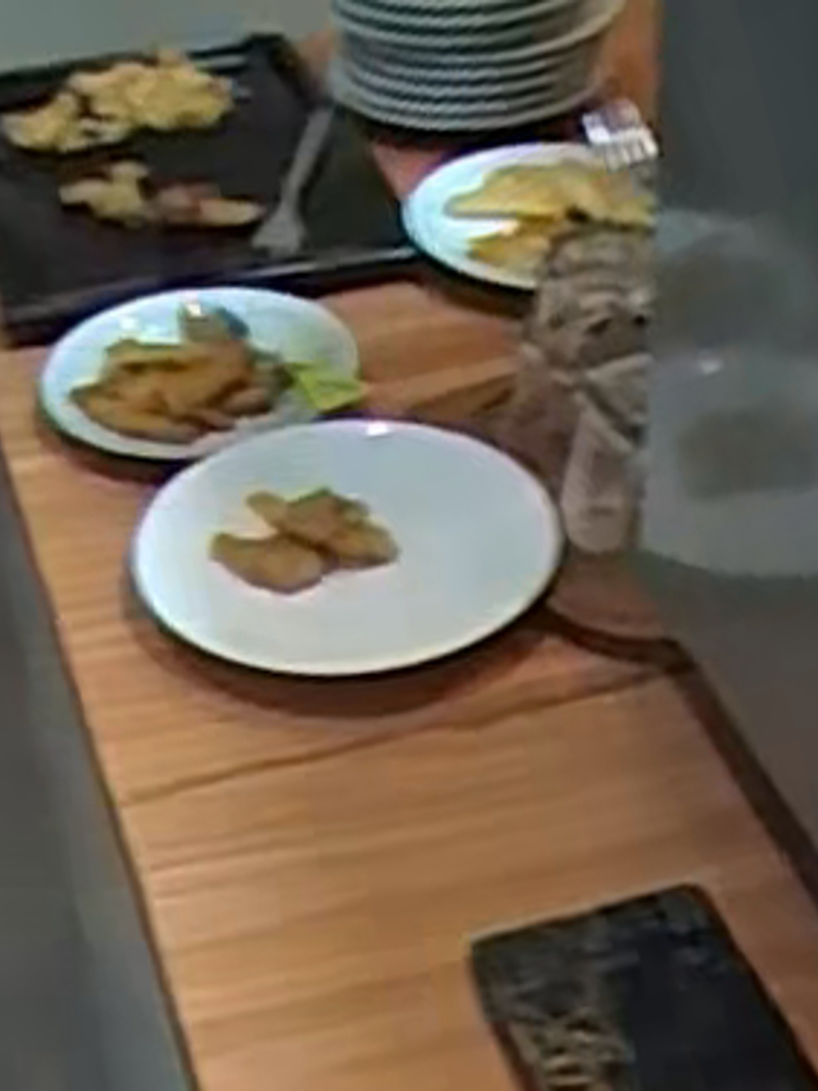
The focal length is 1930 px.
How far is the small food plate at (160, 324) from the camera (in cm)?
84.0
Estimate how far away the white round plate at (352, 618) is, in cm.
73.4
